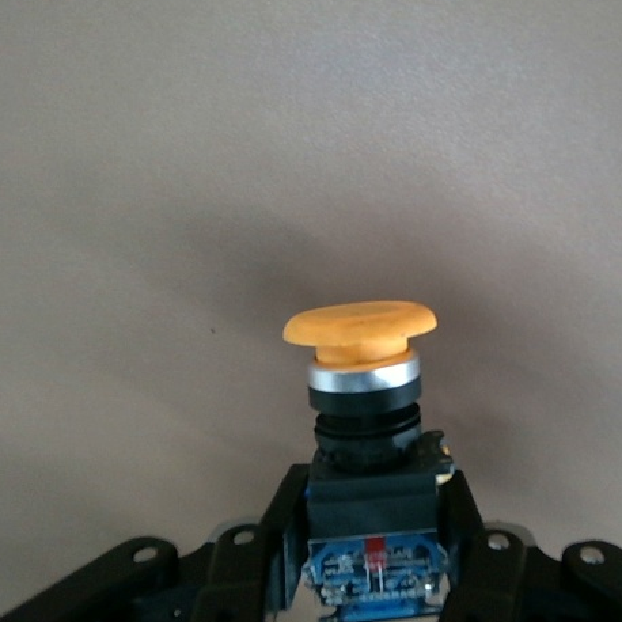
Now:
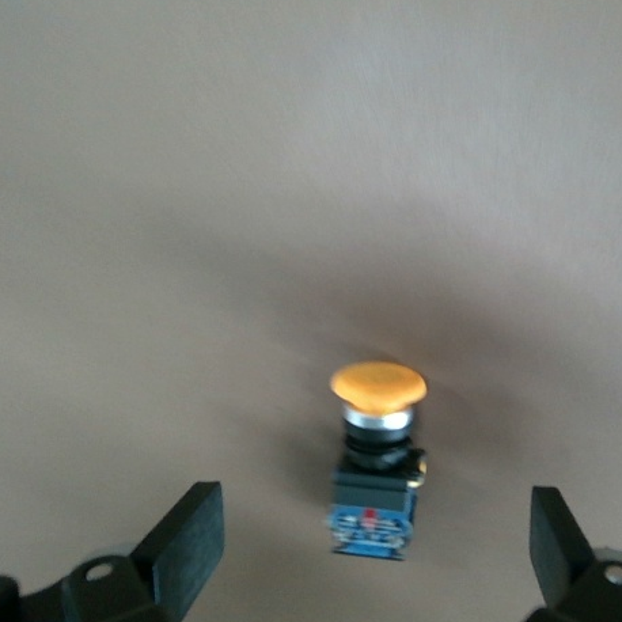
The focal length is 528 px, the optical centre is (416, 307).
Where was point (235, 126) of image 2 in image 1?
out of view
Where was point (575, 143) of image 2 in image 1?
out of view
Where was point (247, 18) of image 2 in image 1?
out of view
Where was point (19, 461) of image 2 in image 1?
out of view
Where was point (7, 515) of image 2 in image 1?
out of view
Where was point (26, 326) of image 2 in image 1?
out of view
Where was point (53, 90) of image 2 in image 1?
out of view
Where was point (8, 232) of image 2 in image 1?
out of view
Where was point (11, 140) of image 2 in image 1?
out of view
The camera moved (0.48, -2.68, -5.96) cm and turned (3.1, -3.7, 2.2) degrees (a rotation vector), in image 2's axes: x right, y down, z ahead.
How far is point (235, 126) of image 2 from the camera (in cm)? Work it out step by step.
Same point in image 1: out of view, so can't triangulate
Depth ≈ 22.4 cm
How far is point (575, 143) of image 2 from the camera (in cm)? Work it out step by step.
Same point in image 1: out of view, so can't triangulate
Depth ≈ 21.5 cm
